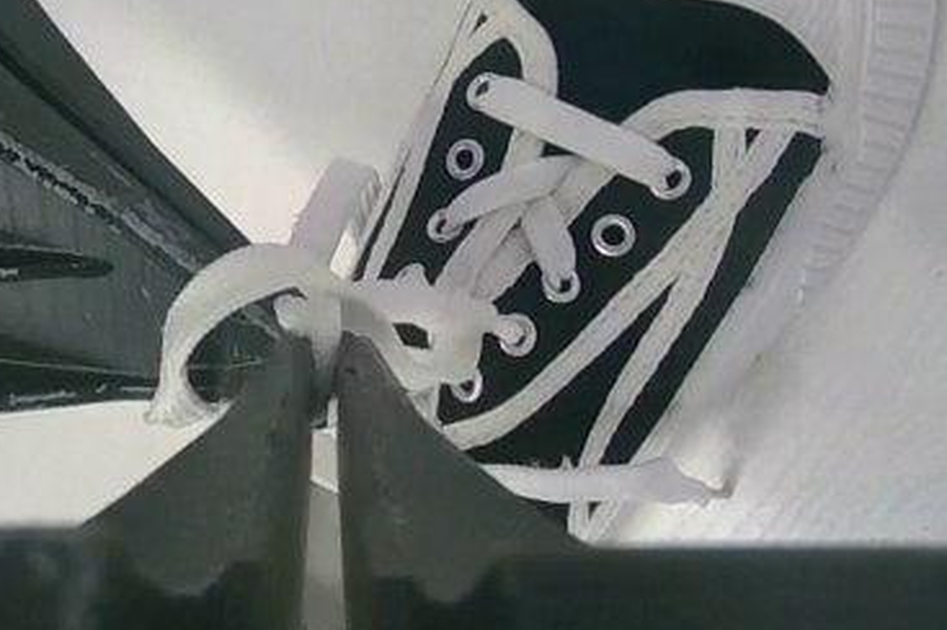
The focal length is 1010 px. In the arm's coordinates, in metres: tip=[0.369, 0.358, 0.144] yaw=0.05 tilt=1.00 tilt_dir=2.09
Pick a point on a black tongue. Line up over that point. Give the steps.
Black tongue: pixel (630, 40)
Spot straight below the gripper: (494, 322)
Gap right in the picture ≈ 0.016 m
Gap up in the picture ≈ 0.056 m
Picture right, in the arm's axes = (cos(yaw), sin(yaw)) = (cos(0.05), sin(0.05)) = (0.999, 0.050)
Picture up, in the arm's axes = (-sin(yaw), cos(yaw)) = (-0.050, 0.999)
Move = gap right × picture right + gap up × picture up = 0.016 × (0.999, 0.050) + 0.056 × (-0.050, 0.999) = (0.013, 0.057) m
Target = tip + move = (0.369, 0.358) + (0.013, 0.057) = (0.382, 0.415) m
Length of the move = √(0.013² + 0.057²) = 0.058 m
Already lined up (within 0.02 m)? 0.058 ≥ 0.02, so no
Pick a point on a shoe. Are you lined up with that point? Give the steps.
Shoe: pixel (667, 122)
Spot straight below the gripper: (494, 322)
Gap right in the picture ≈ 0.024 m
Gap up in the picture ≈ 0.039 m
Picture right, in the arm's axes = (cos(yaw), sin(yaw)) = (cos(0.05), sin(0.05)) = (0.999, 0.050)
Picture up, in the arm's axes = (-sin(yaw), cos(yaw)) = (-0.050, 0.999)
Move = gap right × picture right + gap up × picture up = 0.024 × (0.999, 0.050) + 0.039 × (-0.050, 0.999) = (0.022, 0.040) m
Target = tip + move = (0.369, 0.358) + (0.022, 0.040) = (0.391, 0.398) m
Length of the move = √(0.022² + 0.040²) = 0.046 m
Lined up (within 0.02 m)? 0.046 ≥ 0.02, so no
